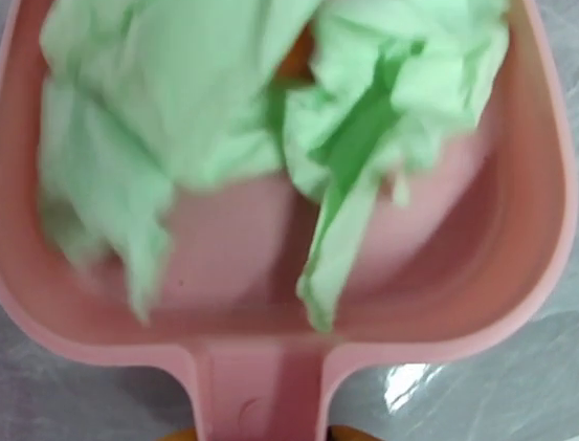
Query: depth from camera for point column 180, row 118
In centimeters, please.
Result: 8 cm
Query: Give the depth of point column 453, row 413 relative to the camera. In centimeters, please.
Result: 11 cm
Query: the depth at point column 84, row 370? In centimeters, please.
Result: 11 cm
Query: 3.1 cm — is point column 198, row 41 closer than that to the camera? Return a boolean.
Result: false
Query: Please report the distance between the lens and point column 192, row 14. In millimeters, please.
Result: 74 mm
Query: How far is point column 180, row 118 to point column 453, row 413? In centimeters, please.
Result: 11 cm
